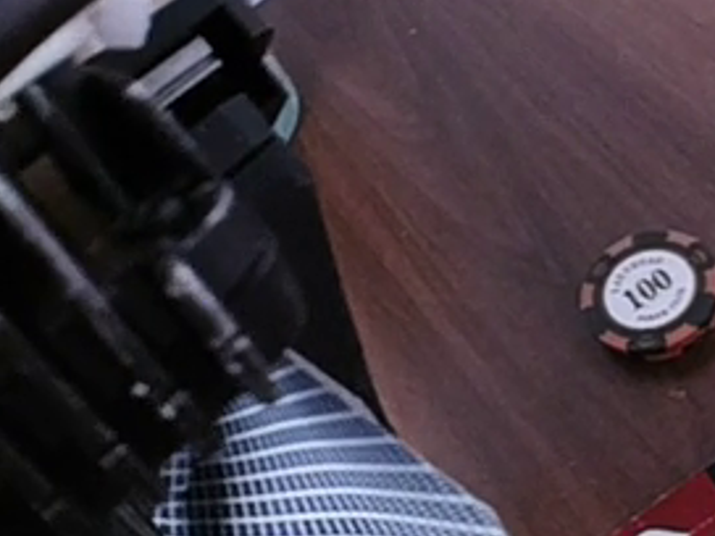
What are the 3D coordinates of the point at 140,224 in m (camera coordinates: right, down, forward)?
(-0.015, -0.003, 0.060)

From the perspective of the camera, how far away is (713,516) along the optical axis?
20.1 centimetres

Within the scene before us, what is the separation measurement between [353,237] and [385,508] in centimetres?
20.6

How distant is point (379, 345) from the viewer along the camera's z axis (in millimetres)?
290

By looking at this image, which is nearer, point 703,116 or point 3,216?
point 3,216

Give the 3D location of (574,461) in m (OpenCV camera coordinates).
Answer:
(0.057, 0.053, 0.232)

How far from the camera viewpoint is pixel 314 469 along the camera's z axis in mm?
130

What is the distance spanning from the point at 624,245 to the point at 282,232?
14.8cm

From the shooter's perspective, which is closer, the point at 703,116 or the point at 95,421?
the point at 95,421

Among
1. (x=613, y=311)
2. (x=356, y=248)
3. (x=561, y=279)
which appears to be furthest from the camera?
(x=356, y=248)

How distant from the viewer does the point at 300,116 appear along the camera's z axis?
384mm

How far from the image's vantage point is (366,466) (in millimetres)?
127

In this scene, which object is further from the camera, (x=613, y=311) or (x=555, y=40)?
(x=555, y=40)

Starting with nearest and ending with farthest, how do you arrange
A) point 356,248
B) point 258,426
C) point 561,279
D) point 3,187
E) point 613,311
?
point 3,187
point 258,426
point 613,311
point 561,279
point 356,248

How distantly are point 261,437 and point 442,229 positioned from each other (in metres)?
0.181

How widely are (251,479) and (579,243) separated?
0.541ft

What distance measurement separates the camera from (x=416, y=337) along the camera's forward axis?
28.4 cm

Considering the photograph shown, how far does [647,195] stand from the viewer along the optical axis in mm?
269

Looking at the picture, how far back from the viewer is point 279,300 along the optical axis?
63 millimetres

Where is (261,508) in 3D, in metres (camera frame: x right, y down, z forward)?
(-0.016, 0.037, 0.136)

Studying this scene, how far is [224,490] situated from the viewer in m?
0.143

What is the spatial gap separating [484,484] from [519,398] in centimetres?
2.8

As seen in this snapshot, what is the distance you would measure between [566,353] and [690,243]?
4.8 centimetres
